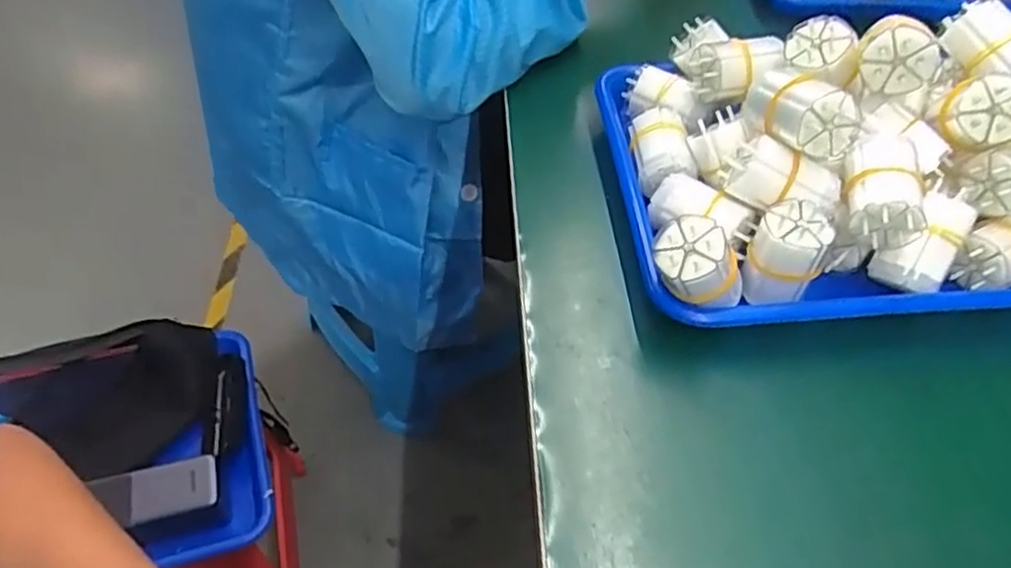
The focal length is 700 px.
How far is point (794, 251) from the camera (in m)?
0.383
